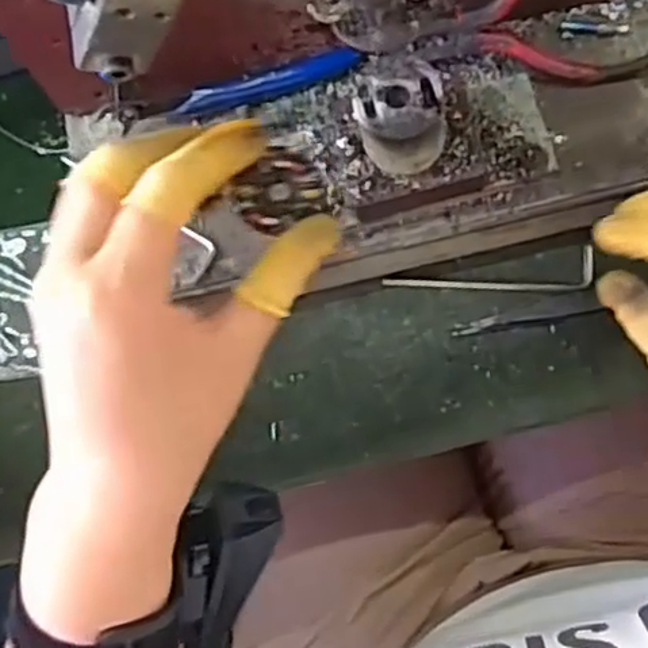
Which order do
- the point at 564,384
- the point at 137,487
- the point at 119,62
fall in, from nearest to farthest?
the point at 119,62, the point at 137,487, the point at 564,384

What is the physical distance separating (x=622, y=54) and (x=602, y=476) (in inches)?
11.23

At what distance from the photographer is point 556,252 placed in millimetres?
413

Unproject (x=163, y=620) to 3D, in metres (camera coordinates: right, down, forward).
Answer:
(-0.058, 0.108, 0.329)

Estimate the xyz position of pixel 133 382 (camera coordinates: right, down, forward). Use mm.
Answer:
(-60, 18, 279)

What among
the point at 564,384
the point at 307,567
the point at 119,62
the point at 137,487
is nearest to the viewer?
the point at 119,62

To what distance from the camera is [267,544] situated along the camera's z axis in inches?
14.17

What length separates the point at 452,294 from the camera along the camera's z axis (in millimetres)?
418

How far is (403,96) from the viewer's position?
1.039 feet

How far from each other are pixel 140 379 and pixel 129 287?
3.2cm

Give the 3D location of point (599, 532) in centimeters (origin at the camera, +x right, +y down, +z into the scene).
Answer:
(17.7, 13.2, 53.7)

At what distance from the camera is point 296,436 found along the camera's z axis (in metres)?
0.42

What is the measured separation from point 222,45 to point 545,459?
0.34m

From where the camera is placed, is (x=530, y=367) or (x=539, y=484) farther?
(x=539, y=484)

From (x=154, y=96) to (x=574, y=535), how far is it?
1.216ft

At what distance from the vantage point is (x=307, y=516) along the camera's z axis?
0.56 meters

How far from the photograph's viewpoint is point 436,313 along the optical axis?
417mm

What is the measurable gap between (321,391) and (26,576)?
15.4cm

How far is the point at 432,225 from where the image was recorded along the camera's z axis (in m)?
0.37

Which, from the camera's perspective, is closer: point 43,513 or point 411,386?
point 43,513

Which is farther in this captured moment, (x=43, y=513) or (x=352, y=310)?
(x=352, y=310)

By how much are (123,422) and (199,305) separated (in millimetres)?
50

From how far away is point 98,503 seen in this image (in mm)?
297
